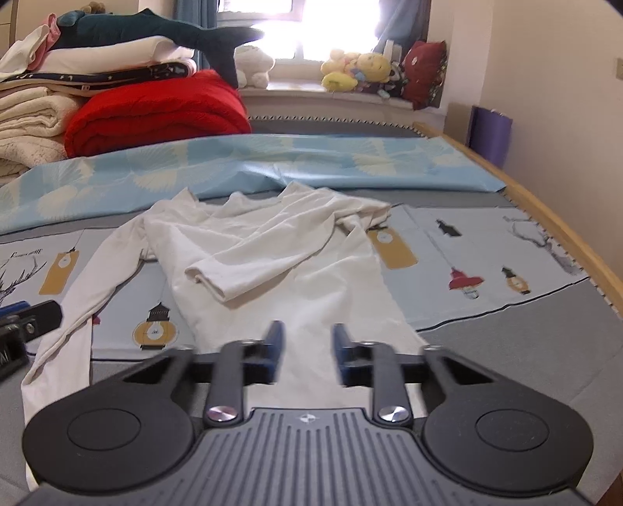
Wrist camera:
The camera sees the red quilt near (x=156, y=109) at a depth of 607 millimeters.
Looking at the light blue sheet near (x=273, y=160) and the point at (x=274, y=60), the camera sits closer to the light blue sheet near (x=273, y=160).
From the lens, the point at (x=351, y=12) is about 1463 millimeters away.
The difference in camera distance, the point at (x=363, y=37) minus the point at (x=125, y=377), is 1490 millimeters.
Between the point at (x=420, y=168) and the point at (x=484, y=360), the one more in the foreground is the point at (x=484, y=360).
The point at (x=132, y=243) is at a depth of 456 millimeters.
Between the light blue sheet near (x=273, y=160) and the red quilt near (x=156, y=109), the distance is 348 millimeters.
